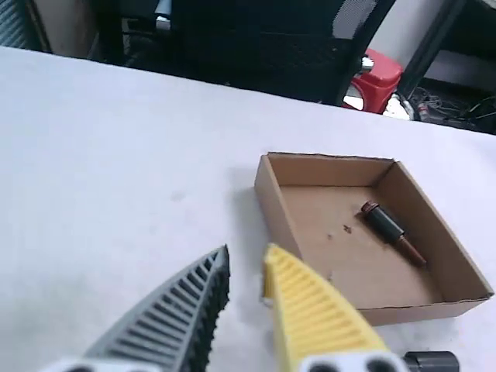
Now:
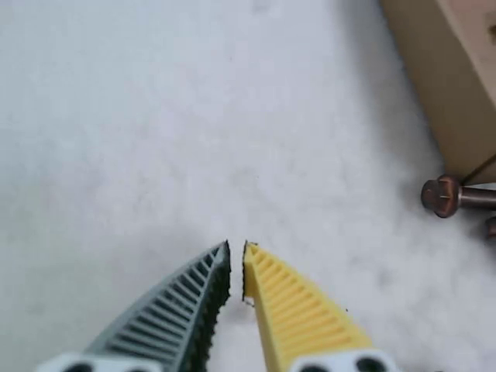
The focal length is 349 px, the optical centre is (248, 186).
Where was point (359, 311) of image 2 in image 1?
out of view
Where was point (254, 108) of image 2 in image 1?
[167, 272]
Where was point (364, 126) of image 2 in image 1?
[246, 290]
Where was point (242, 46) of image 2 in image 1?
[163, 223]
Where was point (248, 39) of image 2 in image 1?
[168, 219]
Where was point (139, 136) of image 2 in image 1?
[71, 294]
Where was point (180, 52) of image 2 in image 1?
[115, 225]
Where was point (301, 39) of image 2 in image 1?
[206, 222]
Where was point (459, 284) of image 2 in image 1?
out of view
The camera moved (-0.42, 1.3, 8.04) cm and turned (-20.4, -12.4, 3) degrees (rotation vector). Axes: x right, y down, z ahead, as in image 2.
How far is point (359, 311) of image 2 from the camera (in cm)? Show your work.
Same point in image 1: out of view, so can't triangulate
Estimated depth ≈ 15.5 cm
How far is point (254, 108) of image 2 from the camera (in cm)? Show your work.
Same point in image 1: (167, 272)
Lens distortion: small
Without the rotation = (167, 272) rotated by (20.4, 12.4, -3) degrees = (247, 147)
Parallax in y = 147 - 108 = 39 px
Pixels from centre = 147 - 186 = -39 px
Depth = (focal length * move down - pixels from centre * move ahead) / parallax = (349 * 1.3 - (-39) * 8.04) / 39 = (453.7 - (-313.56)) / 39 = 767.26 / 39 = 19.7 cm
